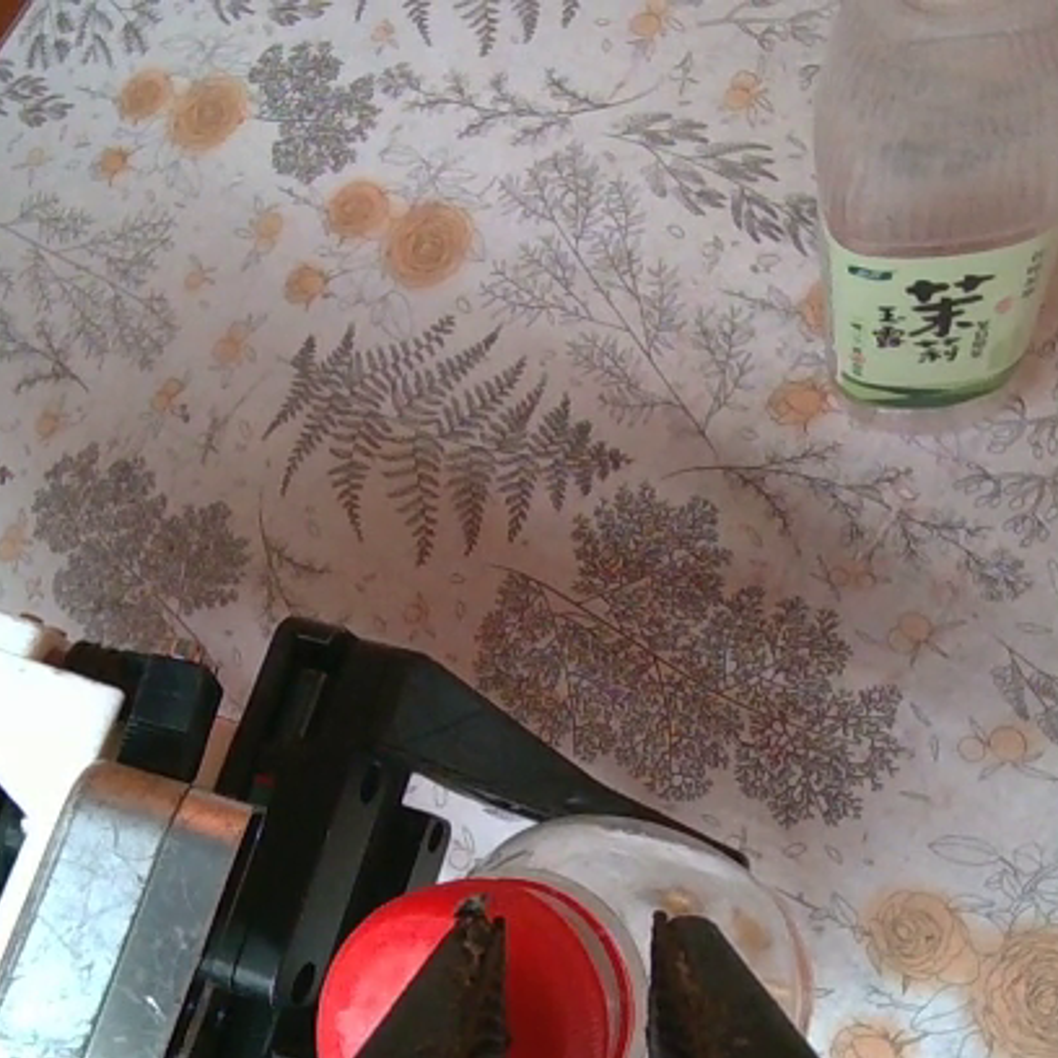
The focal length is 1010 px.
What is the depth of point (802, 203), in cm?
38.3
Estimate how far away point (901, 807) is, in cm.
32.6
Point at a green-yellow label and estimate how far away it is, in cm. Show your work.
Location: (942, 322)
Edge pixels: (831, 318), (1035, 318)
Size in the image = 1035 - 831 = 204 px
True size ≈ 5.5 cm
Distance = focal length * true size / size in the image = 1010 * 5.5 / 204 = 27.2 cm
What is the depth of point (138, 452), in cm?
44.3
